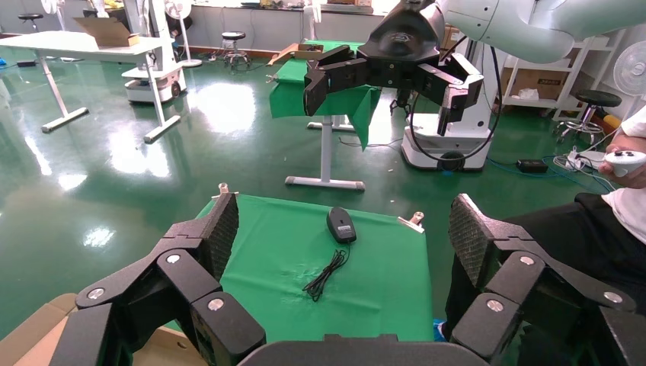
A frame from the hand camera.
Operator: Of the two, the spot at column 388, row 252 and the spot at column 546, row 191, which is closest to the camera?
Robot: The spot at column 388, row 252.
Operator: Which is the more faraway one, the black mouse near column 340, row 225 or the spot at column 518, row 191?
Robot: The spot at column 518, row 191.
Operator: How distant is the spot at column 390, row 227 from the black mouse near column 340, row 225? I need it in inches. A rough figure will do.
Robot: 5 inches.
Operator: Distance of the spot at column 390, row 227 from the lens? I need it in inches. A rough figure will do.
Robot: 34 inches.
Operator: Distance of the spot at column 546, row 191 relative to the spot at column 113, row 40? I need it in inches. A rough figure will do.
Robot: 139 inches.
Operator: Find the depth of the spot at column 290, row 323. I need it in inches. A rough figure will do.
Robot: 25 inches.
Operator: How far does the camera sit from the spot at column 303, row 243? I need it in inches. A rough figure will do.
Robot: 32 inches.
